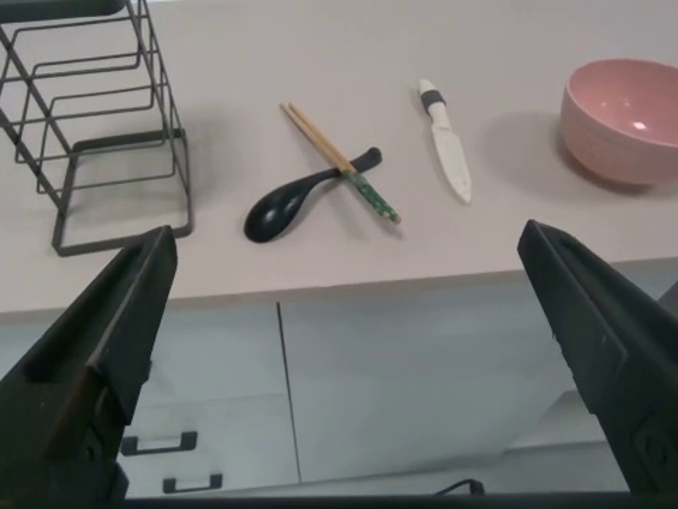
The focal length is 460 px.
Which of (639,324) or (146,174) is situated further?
(146,174)

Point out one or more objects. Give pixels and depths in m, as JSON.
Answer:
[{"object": "spoon", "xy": [290, 205], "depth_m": 0.384}]

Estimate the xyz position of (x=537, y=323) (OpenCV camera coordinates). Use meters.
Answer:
(0.206, 0.072, 0.490)

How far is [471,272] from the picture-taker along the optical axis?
1.235 ft

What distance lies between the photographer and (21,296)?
0.34 m

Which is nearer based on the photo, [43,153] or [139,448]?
[43,153]

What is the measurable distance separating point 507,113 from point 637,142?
17.8cm

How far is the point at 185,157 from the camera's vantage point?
0.45 m

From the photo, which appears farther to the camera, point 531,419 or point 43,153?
point 531,419

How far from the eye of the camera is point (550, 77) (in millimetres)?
620

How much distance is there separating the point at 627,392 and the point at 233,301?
0.30 m

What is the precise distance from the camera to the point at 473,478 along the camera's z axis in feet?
3.30

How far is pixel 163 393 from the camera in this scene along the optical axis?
1.665 feet

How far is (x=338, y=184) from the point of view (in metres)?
0.44

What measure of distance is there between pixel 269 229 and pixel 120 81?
1.093 ft

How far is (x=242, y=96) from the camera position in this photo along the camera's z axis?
540 millimetres

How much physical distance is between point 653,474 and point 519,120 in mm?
520

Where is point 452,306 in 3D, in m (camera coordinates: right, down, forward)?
(0.104, 0.048, 0.432)
